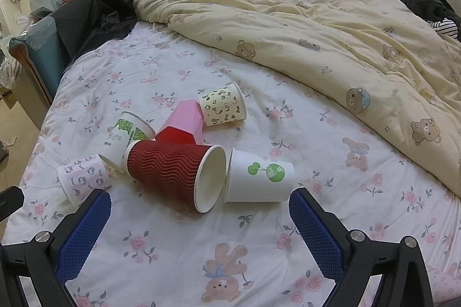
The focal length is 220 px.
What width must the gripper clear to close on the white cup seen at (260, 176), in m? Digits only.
0.054
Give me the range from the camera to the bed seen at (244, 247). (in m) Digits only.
0.233
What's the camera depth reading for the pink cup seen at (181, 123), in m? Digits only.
0.317
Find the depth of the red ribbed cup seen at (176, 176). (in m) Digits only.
0.246
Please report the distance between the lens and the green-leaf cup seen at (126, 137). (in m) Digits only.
0.315
